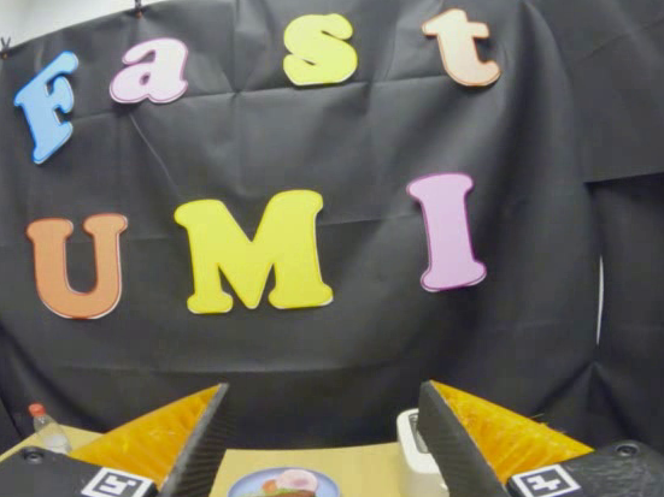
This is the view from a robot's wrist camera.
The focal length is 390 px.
far object the spot at pixel (235, 111) vs the red cap at (36, 410) ... the spot at pixel (235, 111)
camera range to the spot at pixel (64, 82) ... 79.0 centimetres
farther target (the white toaster at (422, 478), the blue plate at (239, 496)) ... the blue plate
range the blue plate at (239, 496) to the spot at pixel (88, 421) ... 57.0 centimetres
the spot at pixel (339, 353) depth value ... 85.9 centimetres
the spot at pixel (375, 320) depth (from camera) ... 85.9 centimetres
the spot at pixel (265, 309) depth from viewpoint ... 85.3 centimetres
